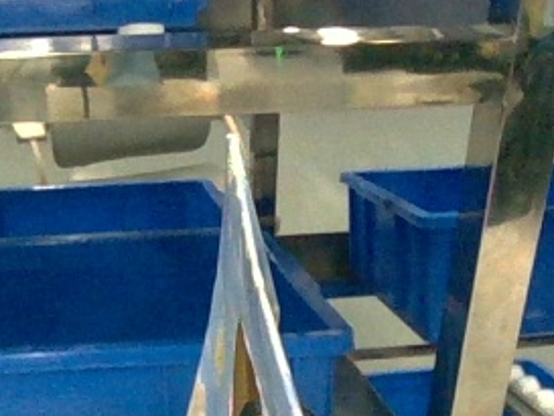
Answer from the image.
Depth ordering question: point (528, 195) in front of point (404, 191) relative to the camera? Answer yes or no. yes
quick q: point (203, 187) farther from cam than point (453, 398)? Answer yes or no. yes
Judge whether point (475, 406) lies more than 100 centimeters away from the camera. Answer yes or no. no
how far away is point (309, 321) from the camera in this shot It's roughly 67.0 centimeters from the lens.
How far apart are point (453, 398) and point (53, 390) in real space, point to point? I'd say 28.2 centimeters.
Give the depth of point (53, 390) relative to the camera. Close to 57.9 centimeters.
